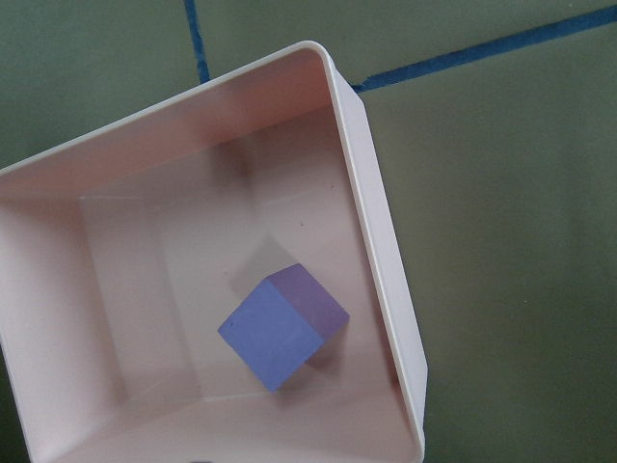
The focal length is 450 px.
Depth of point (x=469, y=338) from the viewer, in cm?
32.6 cm
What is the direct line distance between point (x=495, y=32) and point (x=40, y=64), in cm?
43.0 cm
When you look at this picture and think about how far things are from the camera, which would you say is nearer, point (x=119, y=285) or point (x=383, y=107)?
point (x=383, y=107)
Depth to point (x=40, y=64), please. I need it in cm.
45.4 cm
